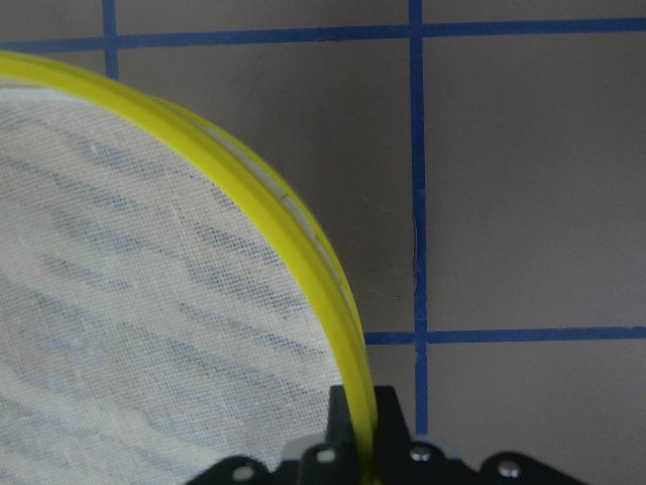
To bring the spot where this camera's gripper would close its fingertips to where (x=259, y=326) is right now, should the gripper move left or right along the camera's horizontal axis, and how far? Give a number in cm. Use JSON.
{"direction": "left", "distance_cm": 3.5}

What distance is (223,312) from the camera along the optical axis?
0.16 metres

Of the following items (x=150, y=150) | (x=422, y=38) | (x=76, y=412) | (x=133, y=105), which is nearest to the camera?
(x=133, y=105)

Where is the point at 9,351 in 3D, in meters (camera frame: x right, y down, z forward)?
(-0.120, 0.042, 0.174)

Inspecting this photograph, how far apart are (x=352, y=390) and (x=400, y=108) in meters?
0.28

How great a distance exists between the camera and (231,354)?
167mm

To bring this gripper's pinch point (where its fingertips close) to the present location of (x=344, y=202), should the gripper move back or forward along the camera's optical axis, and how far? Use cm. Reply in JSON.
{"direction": "forward", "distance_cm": 20.9}

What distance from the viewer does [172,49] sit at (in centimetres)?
36.1

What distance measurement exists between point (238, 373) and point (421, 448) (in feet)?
0.25

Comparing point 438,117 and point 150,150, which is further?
point 438,117

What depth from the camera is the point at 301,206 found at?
140 mm

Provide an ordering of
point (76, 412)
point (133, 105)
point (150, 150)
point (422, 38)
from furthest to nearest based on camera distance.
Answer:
point (422, 38) > point (76, 412) > point (150, 150) > point (133, 105)

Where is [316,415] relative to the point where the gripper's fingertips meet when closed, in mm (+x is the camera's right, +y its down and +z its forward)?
(-15, 3, 6)

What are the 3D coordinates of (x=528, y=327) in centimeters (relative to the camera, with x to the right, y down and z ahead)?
(16.0, 7.1, 37.4)

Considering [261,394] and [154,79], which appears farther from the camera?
[154,79]

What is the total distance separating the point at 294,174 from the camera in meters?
0.37

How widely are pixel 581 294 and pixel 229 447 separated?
1.029 ft

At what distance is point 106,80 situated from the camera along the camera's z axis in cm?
12.0

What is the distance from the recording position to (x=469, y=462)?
1.262 feet

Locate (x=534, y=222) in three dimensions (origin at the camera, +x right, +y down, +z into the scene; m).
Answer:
(0.162, -0.013, 0.367)

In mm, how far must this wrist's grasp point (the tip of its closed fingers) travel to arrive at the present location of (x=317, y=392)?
17

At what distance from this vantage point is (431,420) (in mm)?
382

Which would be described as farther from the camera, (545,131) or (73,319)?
(545,131)

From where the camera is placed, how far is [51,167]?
0.516ft

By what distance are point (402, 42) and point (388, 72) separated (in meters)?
0.02

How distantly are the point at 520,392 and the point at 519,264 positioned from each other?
10.5 cm

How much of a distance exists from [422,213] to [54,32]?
0.32 m
